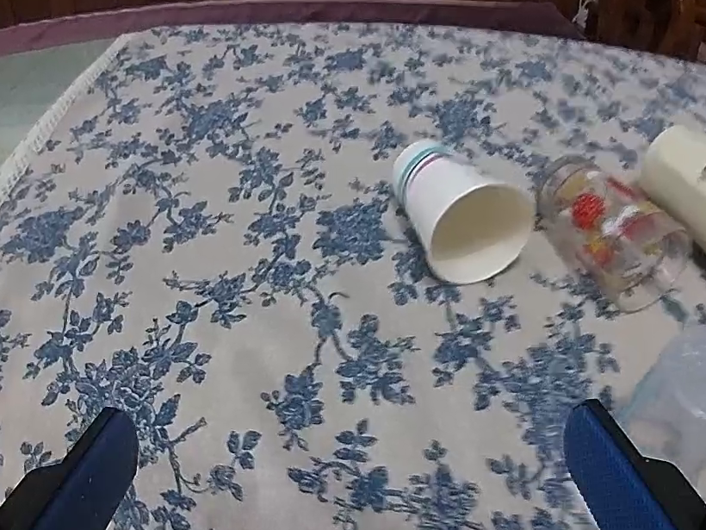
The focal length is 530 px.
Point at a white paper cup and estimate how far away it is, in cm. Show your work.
Pixel: (470, 220)
Endpoints: (427, 261), (478, 170)
Span in pixels = √((478 - 427)² + (261 - 170)²) = 104 px
True span ≈ 6.0 cm
Depth = focal length · true span / span in pixels = 530 · 6.0 / 104 = 30.6 cm
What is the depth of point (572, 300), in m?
0.317
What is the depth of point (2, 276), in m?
0.315
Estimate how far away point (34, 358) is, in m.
0.269
